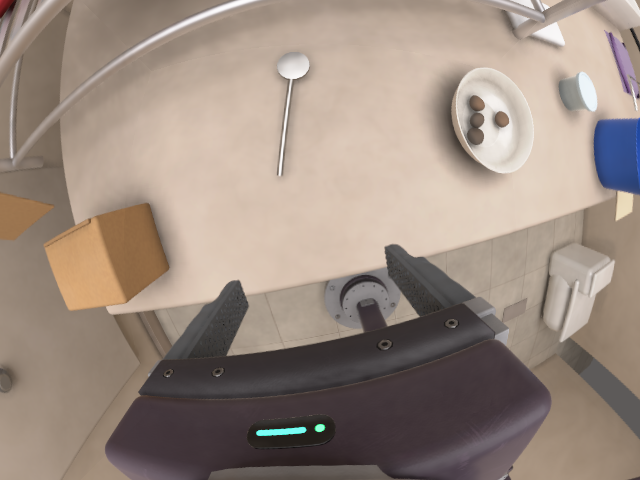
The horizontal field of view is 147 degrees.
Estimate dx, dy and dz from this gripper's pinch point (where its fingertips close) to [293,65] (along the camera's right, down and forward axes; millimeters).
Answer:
(-29, -251, 80)

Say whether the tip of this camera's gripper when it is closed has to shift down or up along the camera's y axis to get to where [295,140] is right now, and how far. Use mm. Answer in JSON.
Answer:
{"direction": "up", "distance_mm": 155}

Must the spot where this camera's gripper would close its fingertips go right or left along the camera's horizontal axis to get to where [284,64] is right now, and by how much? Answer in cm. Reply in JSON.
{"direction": "left", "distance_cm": 4.1}

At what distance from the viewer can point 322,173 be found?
0.311 meters

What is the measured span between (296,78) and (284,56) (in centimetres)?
3.8

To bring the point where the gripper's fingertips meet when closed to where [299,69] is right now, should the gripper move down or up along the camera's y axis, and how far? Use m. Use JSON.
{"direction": "up", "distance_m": 0.246}

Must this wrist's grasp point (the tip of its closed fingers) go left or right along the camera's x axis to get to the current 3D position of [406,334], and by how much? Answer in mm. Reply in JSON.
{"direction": "right", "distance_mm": 29}

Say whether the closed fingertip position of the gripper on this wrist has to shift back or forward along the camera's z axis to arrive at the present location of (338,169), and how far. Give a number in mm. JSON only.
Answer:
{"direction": "forward", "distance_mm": 127}

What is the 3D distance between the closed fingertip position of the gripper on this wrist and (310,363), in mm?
121

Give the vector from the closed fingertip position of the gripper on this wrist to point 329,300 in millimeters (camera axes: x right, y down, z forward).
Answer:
(48, 246, 925)

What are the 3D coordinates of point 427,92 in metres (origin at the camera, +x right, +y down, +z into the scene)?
(0.150, -0.205, 0.283)

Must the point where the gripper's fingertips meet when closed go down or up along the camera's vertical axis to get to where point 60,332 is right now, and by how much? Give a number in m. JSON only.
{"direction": "down", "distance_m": 0.310}

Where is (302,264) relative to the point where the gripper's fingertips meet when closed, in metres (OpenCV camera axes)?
(-0.020, 0.005, 0.159)

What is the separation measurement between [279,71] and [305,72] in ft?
0.110

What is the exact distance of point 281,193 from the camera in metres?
0.317

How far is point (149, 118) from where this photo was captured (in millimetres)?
279

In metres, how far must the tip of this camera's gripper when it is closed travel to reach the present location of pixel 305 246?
0.155

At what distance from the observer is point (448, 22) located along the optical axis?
0.247 metres

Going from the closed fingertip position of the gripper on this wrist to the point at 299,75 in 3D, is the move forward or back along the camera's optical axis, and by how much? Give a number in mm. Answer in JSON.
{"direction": "forward", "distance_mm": 85}

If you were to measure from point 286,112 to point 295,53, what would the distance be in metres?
0.086
